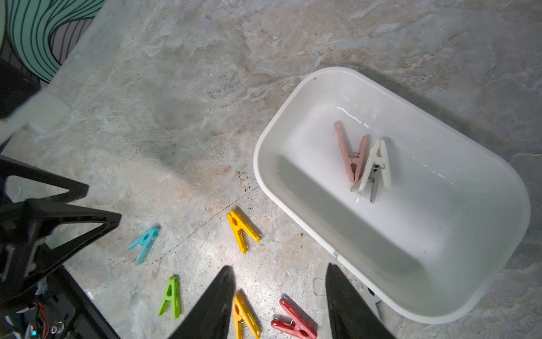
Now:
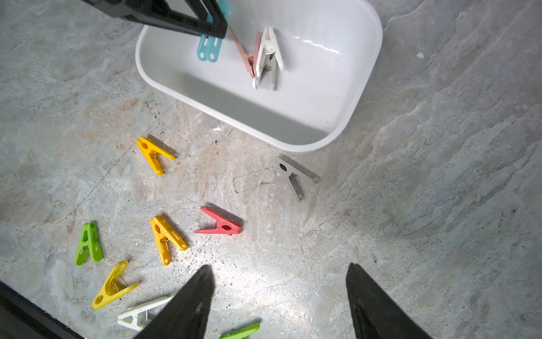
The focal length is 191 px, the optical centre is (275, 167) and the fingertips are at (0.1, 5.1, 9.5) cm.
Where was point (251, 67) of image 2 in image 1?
[353, 173]
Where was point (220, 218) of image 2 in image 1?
[297, 318]
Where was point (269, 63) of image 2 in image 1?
[373, 175]
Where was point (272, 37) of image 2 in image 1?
[384, 154]
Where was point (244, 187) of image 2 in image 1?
[323, 291]
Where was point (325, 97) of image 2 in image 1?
[425, 225]
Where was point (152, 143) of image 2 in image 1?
[240, 220]
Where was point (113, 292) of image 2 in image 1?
out of view
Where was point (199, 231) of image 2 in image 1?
[275, 325]
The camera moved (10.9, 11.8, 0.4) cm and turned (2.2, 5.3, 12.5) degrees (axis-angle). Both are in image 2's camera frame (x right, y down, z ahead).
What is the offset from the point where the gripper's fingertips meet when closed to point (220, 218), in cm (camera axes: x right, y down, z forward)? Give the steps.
In image 1: (297, 318)
Lens distortion: small
Corrected for the turn = (297, 318) rotated by (-2.2, -5.3, -12.5) degrees = (313, 321)
Disparity in y = 321 - 218 = 103 px
Pixels from centre = 321 - 167 = 154 px
Depth = (focal length * move down - pixels from centre * move ahead) / disparity = (191 * 11.8 - 154 * 0.4) / 103 = (2253.8 - 61.6) / 103 = 2192.2 / 103 = 21.3 cm
Right of the camera ~ -6.2 cm
Down from the camera ~ 5.3 cm
Offset = (right, down, depth) - fingertips = (-6.2, 5.3, 21.3) - (0.1, 5.1, 9.5) = (-6.3, 0.2, 11.8) cm
If I closed now, would that point be between the fingertips? no
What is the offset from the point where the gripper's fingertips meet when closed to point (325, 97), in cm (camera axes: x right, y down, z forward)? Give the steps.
In image 1: (425, 225)
Lens distortion: small, but non-square pixels can throw off triangulation
Depth by eye ~ 24.4 cm
Right of the camera ~ 6.4 cm
Down from the camera ~ -8.3 cm
Offset = (right, down, depth) - fingertips = (6.4, -8.3, 24.4) - (0.1, 5.1, 9.5) = (6.3, -13.4, 14.9) cm
If I closed now, would that point be between the fingertips? no
